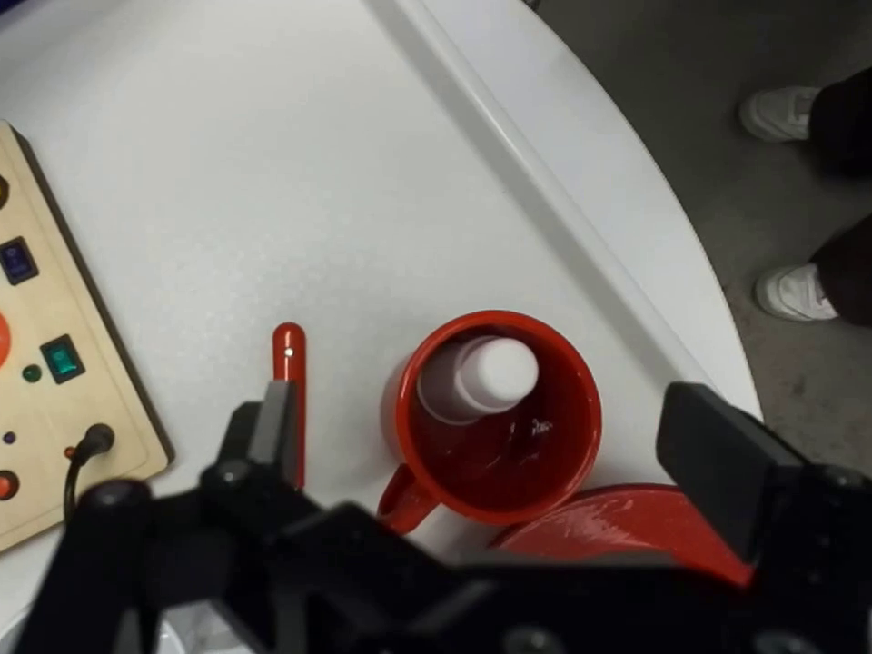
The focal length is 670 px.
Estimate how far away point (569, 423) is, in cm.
30.2
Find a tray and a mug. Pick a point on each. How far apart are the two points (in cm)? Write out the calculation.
Tray: at (299, 178), depth ≈ 38.4 cm
Mug: at (500, 466), depth ≈ 35.4 cm
Offset across the image ≈ 19.4 cm
Depth offset = 38.4 - 35.4 = 3.0 cm
Straight-line distance = sqrt(offset across the image^2 + depth offset^2) = sqrt(19.4^2 + 3.0^2) = 19.6 cm
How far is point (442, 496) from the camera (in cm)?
29.1
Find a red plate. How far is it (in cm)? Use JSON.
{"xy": [638, 516], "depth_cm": 35.8}
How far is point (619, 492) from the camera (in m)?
0.357
